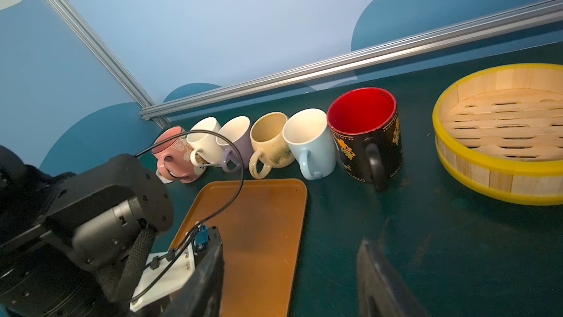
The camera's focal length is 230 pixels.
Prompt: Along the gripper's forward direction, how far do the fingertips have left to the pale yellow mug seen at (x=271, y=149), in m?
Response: About 0.316 m

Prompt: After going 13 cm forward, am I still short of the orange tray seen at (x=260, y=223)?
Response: Yes

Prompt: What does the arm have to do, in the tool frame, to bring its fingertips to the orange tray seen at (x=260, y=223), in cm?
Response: Left: 3.4 cm, down: 23.6 cm, forward: 23.5 cm

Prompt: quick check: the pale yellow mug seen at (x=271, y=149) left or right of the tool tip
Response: Left

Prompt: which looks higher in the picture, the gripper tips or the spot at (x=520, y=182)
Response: The spot at (x=520, y=182)

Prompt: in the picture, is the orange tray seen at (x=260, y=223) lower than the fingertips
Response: No

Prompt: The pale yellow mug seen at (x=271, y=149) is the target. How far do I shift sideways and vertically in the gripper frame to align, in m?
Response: Left: 0.016 m, down: 0.138 m

